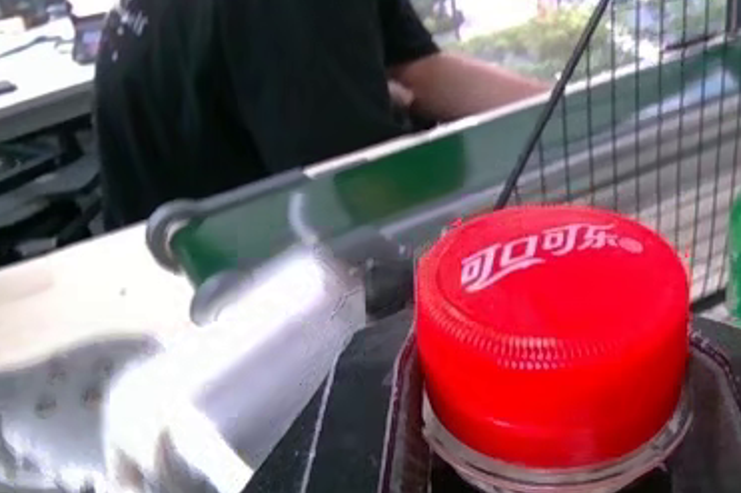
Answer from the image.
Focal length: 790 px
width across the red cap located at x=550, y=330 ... 3cm
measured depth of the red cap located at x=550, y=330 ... 7cm
